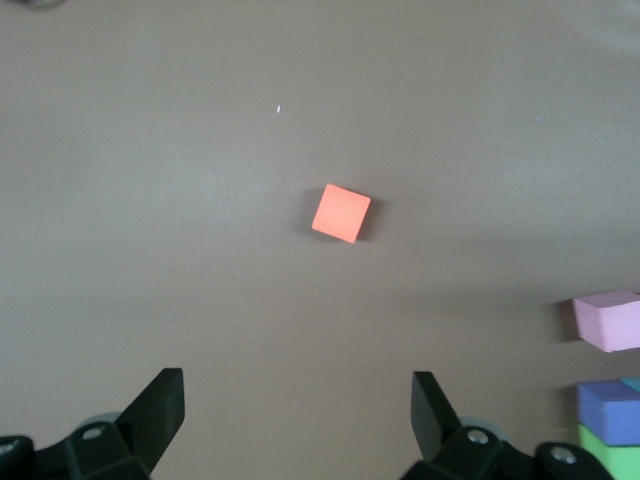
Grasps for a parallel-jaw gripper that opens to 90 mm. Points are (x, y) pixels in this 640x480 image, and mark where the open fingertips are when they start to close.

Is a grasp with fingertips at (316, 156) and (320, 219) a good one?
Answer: No

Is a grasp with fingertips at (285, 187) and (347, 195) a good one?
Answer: No

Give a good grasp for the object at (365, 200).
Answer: [[314, 203], [369, 223]]

